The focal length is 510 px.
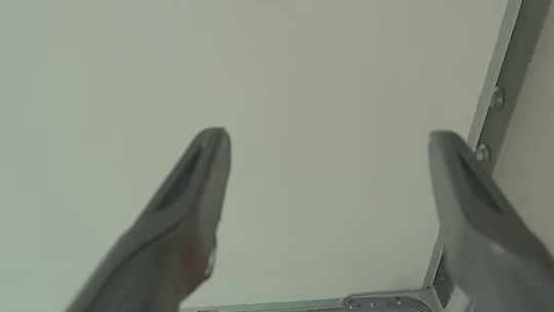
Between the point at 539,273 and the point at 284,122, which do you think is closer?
the point at 539,273

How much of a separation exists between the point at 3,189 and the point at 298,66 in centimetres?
44.1

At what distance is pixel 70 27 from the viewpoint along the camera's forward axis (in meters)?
0.607

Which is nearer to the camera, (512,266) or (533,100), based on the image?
(512,266)

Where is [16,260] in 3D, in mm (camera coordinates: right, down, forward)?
(-392, 156, 803)

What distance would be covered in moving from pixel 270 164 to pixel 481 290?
0.684 metres

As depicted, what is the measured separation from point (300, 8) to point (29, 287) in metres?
0.614

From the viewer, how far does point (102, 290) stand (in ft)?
0.249

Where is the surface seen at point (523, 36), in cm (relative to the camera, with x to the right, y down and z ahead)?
(37.3, -17.8, 71.9)

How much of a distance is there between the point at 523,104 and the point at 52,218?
0.727m

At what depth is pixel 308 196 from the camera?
31.80 inches

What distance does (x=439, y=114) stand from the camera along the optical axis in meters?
0.742

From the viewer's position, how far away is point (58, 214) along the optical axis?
0.760 m

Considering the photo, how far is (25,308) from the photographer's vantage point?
866 millimetres

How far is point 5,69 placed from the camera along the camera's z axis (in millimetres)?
623

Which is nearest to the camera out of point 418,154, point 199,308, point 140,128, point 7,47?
point 7,47

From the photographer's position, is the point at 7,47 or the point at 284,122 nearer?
the point at 7,47

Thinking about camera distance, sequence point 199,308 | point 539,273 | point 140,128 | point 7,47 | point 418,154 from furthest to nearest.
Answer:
point 199,308, point 418,154, point 140,128, point 7,47, point 539,273

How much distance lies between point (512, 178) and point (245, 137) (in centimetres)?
42.9

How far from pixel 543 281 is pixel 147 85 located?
0.638 m

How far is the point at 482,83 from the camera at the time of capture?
2.351ft

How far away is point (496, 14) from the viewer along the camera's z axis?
65.4 cm

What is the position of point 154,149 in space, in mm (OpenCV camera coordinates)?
(-171, -9, 723)
